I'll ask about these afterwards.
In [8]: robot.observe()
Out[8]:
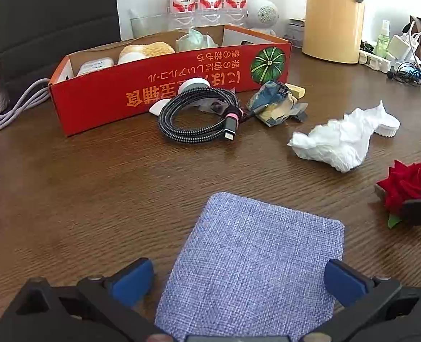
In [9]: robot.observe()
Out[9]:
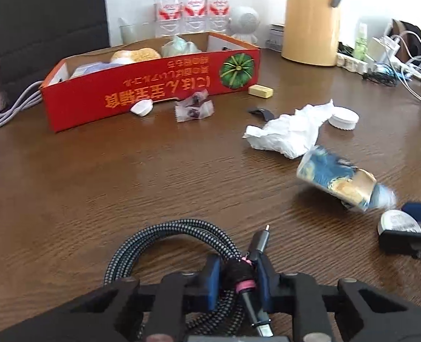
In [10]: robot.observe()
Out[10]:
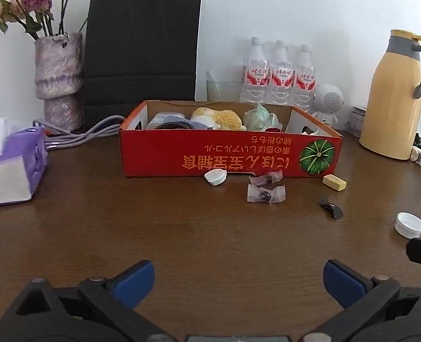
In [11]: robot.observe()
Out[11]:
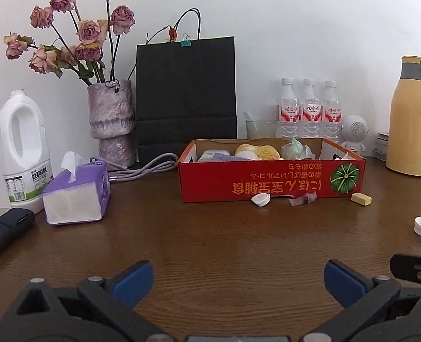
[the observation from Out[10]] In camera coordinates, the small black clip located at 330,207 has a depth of 31cm.
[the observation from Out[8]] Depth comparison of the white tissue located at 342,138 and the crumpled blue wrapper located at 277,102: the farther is the crumpled blue wrapper.
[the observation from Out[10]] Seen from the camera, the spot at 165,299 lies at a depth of 19cm.
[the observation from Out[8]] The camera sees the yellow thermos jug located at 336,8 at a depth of 46cm.
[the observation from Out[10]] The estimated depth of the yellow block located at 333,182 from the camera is 37cm.
